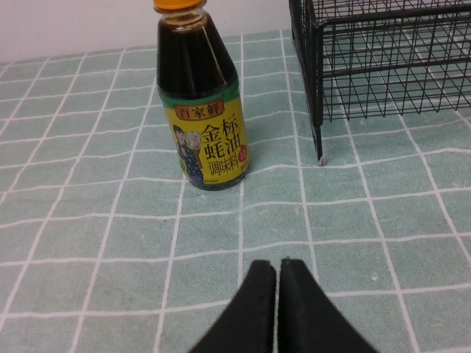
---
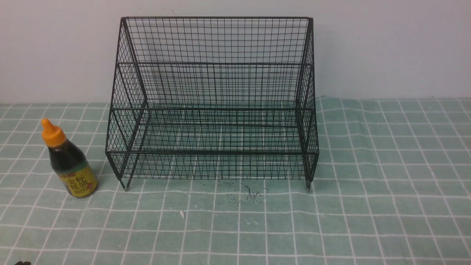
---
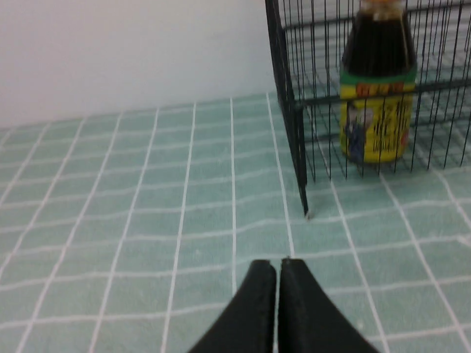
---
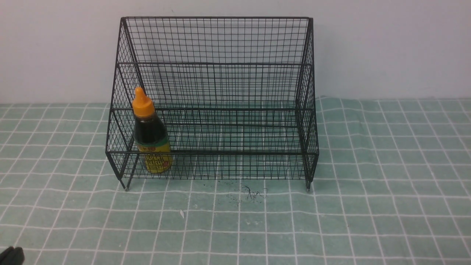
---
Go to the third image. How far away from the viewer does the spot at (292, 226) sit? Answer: 0.37 m
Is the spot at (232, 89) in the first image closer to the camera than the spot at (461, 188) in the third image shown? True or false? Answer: True
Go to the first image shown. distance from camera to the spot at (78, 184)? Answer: 0.37 m
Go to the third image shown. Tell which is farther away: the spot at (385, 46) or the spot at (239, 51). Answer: The spot at (239, 51)
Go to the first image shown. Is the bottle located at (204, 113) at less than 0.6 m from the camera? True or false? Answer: True
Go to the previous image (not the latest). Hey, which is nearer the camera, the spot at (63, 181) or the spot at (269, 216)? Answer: The spot at (269, 216)
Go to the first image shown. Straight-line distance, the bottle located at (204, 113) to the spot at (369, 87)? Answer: 0.21 m
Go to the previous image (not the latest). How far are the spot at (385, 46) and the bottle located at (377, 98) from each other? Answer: 0.04 m
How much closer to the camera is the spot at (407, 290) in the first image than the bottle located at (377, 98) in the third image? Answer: 0.07 m
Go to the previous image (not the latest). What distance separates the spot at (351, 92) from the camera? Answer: 0.34 m
